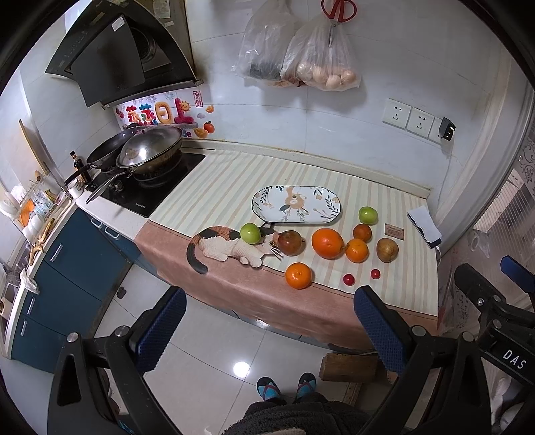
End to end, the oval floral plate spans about 28 cm.
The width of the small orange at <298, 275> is 6 cm.
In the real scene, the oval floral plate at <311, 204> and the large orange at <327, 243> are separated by 19 cm, point to point.
